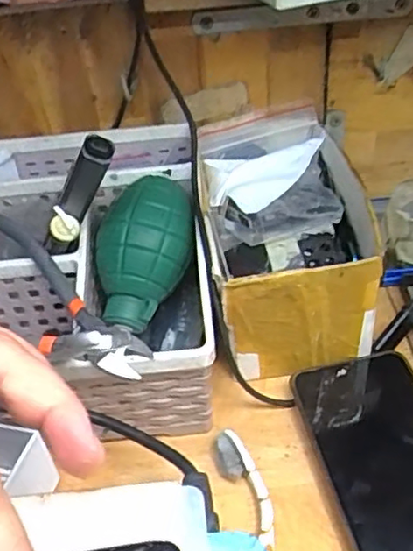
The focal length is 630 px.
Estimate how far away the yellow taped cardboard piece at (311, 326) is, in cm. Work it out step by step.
Opposite edges: (224, 317), (379, 293)
Physical size ≈ 9.5 cm
Size in pixels = √((379 - 224)² + (317 - 293)²) = 157 px
Distance = focal length × physical size / size in pixels = 630 × 9.5 / 157 = 38.1 cm
